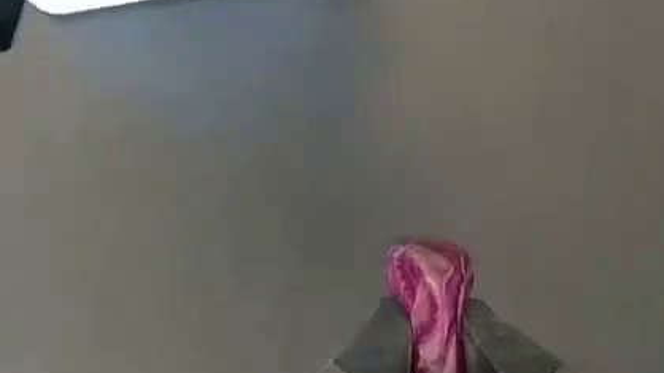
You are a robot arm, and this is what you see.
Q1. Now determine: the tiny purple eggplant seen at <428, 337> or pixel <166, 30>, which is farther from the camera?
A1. Pixel <166, 30>

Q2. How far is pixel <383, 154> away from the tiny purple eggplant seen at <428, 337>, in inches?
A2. Roughly 4.7 in

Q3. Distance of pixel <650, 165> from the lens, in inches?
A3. Roughly 6.6 in

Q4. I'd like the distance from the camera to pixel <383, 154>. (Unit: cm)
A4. Roughly 19.9 cm

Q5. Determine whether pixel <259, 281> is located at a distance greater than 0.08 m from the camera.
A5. Yes

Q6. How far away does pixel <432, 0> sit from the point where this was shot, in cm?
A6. Roughly 22.7 cm

